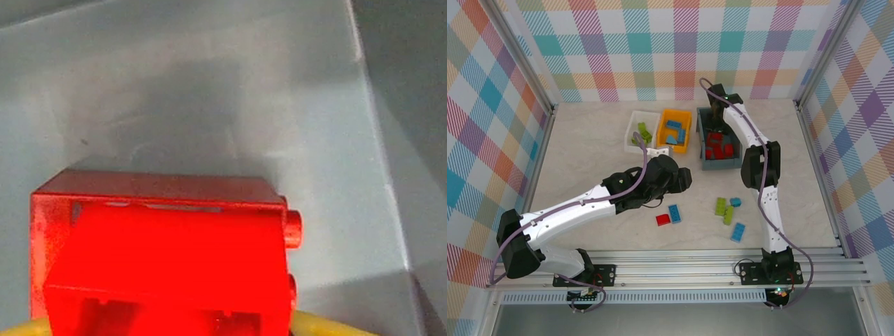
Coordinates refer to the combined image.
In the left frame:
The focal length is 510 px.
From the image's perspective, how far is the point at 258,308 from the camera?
0.227ft

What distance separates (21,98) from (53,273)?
0.275ft

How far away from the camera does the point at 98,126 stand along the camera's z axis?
0.143 meters

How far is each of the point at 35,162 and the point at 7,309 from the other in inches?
1.82

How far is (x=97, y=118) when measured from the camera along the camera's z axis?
0.142 metres

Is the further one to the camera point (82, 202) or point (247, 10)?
point (247, 10)

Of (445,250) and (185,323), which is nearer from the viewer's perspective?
(185,323)

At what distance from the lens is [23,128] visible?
0.462 ft

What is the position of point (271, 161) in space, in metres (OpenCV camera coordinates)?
(0.013, -0.002, 0.147)

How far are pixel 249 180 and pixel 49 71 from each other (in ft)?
0.210

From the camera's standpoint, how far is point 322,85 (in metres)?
0.144

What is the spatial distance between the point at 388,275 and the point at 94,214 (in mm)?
99

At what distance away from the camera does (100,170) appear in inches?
5.68

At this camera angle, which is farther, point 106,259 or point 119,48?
point 119,48

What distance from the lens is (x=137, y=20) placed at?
13.8 cm

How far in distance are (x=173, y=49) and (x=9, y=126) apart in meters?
0.052

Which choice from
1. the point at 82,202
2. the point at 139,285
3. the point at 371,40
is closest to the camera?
the point at 139,285

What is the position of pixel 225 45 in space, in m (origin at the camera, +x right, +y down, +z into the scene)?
(0.001, -0.034, 0.141)

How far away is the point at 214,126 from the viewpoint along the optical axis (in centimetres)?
14.5

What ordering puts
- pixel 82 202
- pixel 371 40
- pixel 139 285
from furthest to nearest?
pixel 371 40 > pixel 82 202 > pixel 139 285

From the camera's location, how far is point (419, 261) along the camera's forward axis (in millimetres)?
148

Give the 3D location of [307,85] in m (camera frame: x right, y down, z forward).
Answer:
(0.023, -0.023, 0.144)

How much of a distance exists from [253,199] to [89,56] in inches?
2.58
